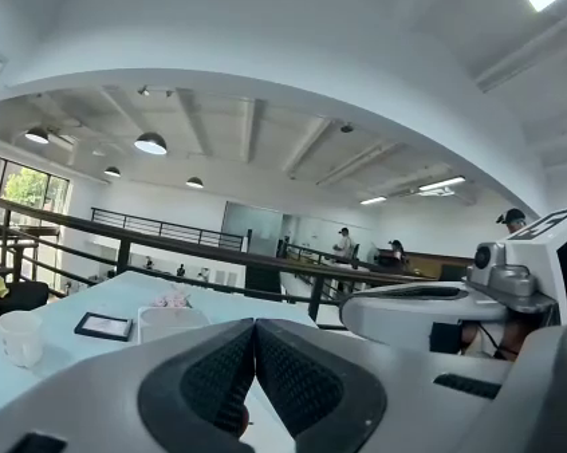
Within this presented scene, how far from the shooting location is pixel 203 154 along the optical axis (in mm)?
5790

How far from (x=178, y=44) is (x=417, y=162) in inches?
223.22

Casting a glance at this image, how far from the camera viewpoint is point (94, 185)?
16.340ft

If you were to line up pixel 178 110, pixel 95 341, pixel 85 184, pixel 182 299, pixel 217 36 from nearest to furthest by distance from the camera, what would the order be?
1. pixel 95 341
2. pixel 182 299
3. pixel 217 36
4. pixel 178 110
5. pixel 85 184

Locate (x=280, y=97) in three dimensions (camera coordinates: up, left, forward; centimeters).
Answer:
(104.1, -0.4, 147.1)

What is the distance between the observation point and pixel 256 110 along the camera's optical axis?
413.2 centimetres

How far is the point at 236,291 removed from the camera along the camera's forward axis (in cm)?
126.4

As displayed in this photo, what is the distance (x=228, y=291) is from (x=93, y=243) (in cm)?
636.4

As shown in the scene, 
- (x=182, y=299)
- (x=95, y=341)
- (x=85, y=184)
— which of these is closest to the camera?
(x=95, y=341)

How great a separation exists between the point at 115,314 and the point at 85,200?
24.009ft

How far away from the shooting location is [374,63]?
1517mm

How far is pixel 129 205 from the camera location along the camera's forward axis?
5332mm

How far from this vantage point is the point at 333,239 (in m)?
6.632

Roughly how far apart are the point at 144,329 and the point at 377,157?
5761 mm

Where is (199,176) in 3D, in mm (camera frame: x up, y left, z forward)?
(1609, 2639, 5910)

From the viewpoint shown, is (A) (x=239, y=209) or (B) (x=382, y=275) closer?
(B) (x=382, y=275)

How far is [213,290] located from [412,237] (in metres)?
6.563

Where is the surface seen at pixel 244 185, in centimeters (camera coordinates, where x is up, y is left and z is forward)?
(130.4, 121.3, 623.2)

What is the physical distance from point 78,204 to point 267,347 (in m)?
7.911

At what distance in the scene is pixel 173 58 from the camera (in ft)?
3.747

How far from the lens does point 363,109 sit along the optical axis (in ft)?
4.830

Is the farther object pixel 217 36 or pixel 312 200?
pixel 312 200

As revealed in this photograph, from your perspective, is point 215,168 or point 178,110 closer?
point 178,110
